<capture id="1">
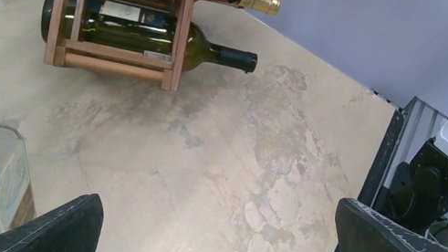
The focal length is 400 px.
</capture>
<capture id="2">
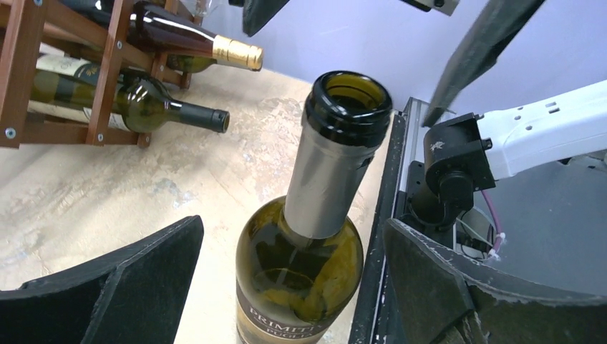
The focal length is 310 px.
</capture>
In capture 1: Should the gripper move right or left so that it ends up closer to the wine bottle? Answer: left
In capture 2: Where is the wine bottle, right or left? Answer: left
